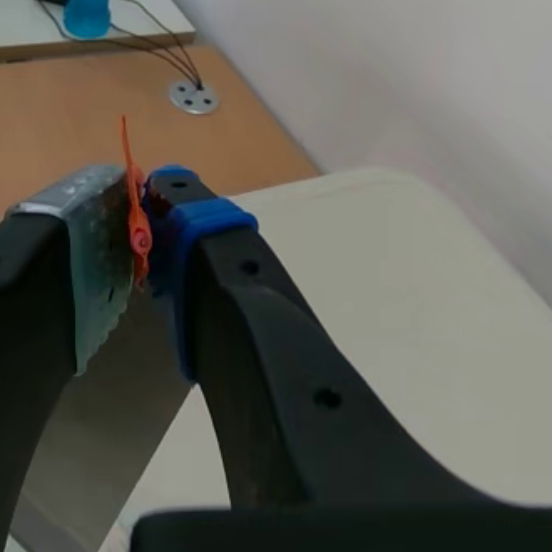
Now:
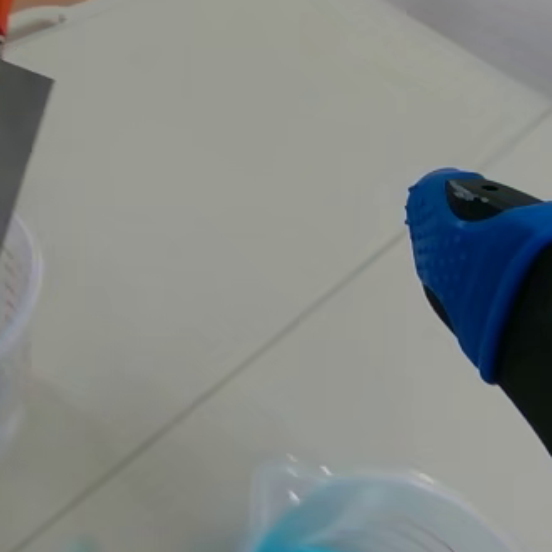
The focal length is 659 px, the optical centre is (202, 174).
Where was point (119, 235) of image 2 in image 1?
[215, 479]
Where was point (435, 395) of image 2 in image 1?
out of view
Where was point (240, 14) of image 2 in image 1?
[364, 244]
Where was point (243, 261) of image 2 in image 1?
hidden
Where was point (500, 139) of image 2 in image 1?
out of view
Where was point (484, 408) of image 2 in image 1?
out of view
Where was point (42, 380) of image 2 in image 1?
out of view
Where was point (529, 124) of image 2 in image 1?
out of view
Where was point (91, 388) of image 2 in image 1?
out of view
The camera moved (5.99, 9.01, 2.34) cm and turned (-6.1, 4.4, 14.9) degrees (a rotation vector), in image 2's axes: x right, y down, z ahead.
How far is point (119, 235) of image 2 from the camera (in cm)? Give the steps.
Same point in image 1: (215, 479)
Lens distortion: small
With the camera's turn undone = (215, 479) rotated by (6.1, -4.4, -14.9) degrees = (231, 391)
Parallax in y = 391 − 235 = 156 px
Pixels from centre = 391 − 174 = 217 px
Depth = (focal length × move down − pixels from centre × move ahead) / parallax = (659 × 9.01 − 217 × 2.34) / 156 = (5937.59 − 507.78) / 156 = 5429.81 / 156 = 34.8 cm
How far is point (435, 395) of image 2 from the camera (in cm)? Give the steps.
Same point in image 1: out of view, so can't triangulate
Depth ≈ 30.1 cm
